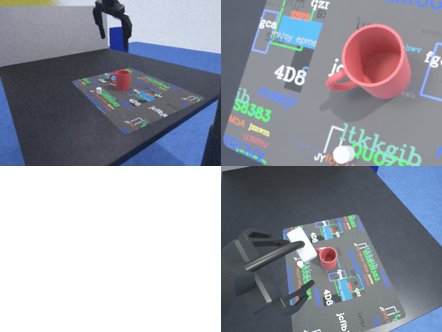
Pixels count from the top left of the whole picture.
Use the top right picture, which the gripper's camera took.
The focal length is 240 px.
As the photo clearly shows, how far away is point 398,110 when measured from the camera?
1.025 ft

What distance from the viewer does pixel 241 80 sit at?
1.421ft

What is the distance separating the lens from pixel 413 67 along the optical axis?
318mm

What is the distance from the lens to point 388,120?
315 millimetres

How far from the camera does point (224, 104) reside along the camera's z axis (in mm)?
438

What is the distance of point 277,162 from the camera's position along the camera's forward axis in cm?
37.0

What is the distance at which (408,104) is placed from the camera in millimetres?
309

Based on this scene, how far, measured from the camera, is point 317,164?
0.343m
